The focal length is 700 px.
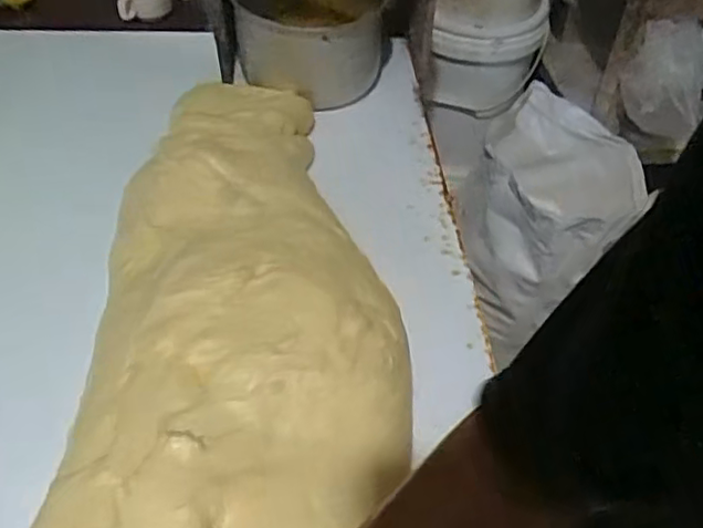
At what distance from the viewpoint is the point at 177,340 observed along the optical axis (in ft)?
2.063

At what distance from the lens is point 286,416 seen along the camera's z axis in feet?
1.924

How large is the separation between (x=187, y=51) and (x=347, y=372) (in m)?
0.789

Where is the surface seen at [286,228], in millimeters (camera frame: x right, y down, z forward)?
(-67, -37, 749)

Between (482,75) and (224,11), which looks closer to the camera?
(224,11)

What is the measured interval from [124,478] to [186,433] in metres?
0.055

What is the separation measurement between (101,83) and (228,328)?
2.723 ft

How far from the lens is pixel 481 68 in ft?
4.354

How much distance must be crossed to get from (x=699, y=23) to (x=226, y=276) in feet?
2.925

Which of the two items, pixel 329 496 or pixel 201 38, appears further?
pixel 201 38

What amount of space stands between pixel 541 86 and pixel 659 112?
214 millimetres

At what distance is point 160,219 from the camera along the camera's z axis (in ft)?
2.491

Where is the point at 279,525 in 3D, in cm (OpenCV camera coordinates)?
(-5.3, 19.4, 52.7)

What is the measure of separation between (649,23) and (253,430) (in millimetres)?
911

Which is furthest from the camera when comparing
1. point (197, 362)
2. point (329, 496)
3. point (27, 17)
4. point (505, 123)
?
point (505, 123)

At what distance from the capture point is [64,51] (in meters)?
1.191

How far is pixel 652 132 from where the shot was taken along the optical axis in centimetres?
120.5

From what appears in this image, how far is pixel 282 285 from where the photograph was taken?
672 mm

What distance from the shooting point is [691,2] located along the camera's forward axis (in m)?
1.078

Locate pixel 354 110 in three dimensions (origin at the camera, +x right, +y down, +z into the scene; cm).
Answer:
(0.5, -22.1, 100.9)

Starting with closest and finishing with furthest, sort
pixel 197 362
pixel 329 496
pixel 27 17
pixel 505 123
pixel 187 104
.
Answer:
pixel 329 496 < pixel 197 362 < pixel 187 104 < pixel 27 17 < pixel 505 123

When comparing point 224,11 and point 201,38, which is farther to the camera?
point 201,38

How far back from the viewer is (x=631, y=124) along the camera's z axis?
1.204 m
